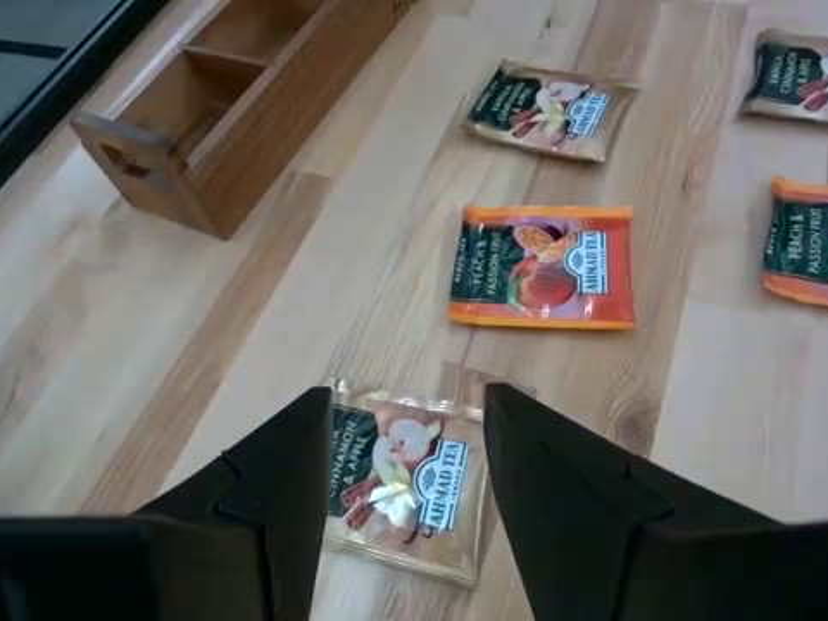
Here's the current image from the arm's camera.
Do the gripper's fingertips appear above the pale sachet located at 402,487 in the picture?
Yes.

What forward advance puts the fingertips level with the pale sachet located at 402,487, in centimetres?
8 centimetres.

